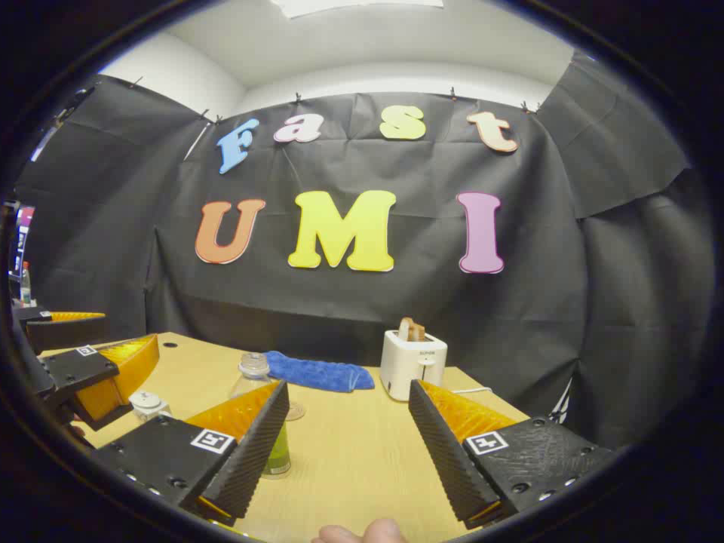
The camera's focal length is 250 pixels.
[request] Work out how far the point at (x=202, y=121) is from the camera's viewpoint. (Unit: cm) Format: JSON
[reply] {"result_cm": 107.4}
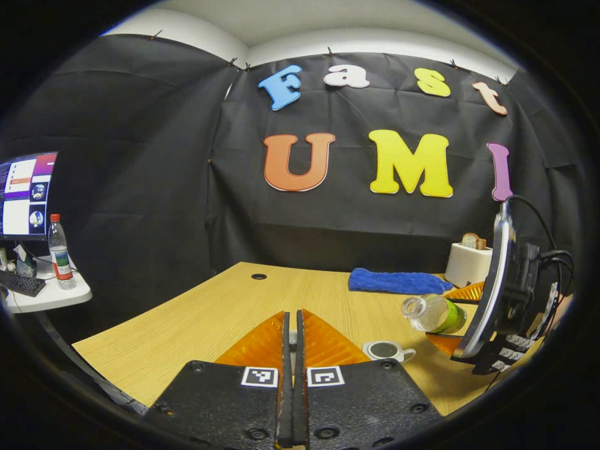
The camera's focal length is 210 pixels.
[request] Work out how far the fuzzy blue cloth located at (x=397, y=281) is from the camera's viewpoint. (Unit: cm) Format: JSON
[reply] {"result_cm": 61.7}
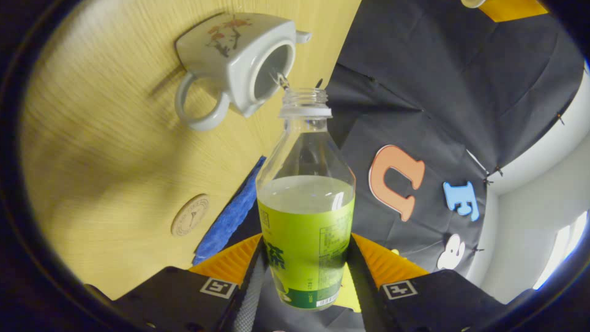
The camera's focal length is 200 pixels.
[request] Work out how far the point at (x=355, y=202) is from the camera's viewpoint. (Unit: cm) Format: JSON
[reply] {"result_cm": 69.4}
